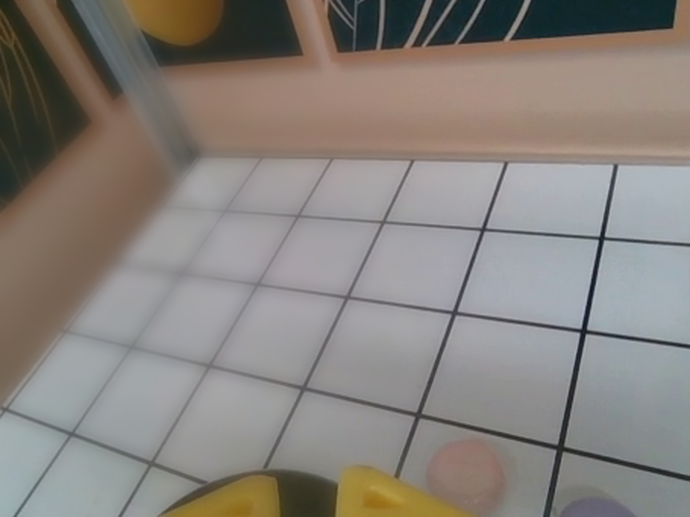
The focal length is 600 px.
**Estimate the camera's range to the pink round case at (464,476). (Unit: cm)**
Around 39.1 centimetres.

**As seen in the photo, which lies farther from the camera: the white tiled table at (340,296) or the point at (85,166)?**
That's the point at (85,166).

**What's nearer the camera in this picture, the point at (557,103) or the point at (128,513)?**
The point at (128,513) is the nearer one.

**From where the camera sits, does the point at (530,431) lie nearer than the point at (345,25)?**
Yes.

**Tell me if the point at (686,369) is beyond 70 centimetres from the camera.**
No.

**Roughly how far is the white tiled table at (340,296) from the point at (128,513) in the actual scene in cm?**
Around 25.8 centimetres.

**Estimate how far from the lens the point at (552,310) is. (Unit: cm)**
48.8 centimetres.

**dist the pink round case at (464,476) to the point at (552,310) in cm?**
Around 16.5 centimetres, point to point.

